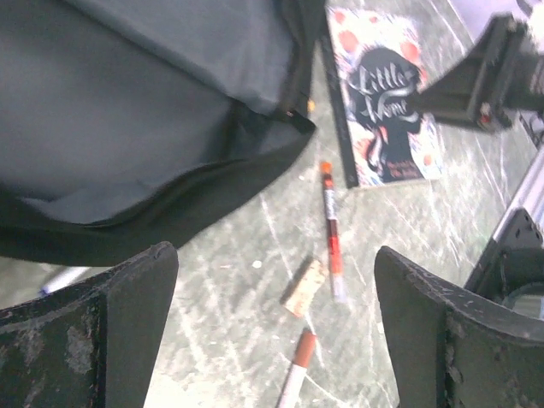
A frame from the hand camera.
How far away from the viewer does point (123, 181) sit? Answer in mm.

280 mm

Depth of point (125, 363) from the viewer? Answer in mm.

104 mm

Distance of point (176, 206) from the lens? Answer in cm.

25.7 cm

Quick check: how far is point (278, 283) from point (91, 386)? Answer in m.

0.263 m

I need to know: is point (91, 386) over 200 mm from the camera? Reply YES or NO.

NO

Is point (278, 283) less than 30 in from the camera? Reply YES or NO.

YES

